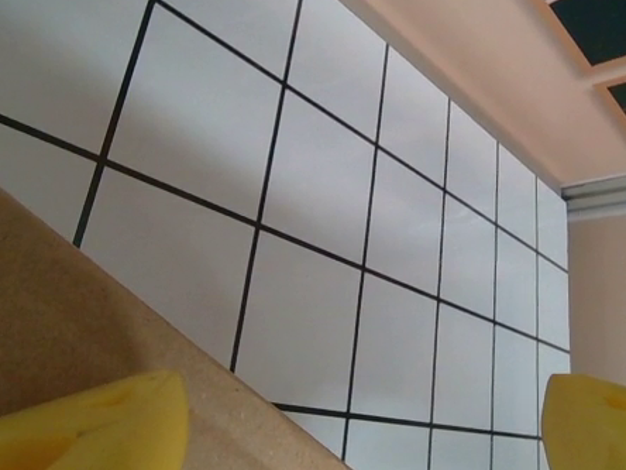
The tool-frame vertical offset from the gripper line to the cardboard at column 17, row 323 comes out to 19 millimeters up.
Relative to the end effector, the cardboard falls on the left.
